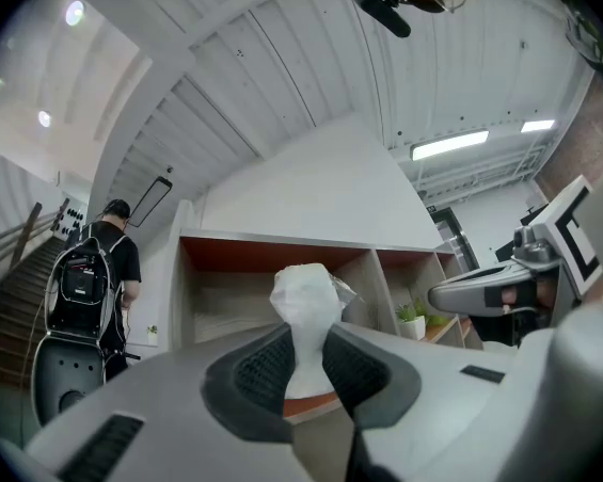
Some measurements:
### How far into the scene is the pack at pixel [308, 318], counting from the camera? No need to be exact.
0.1 m

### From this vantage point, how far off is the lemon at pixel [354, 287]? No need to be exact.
not in frame

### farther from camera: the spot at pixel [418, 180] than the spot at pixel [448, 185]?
no

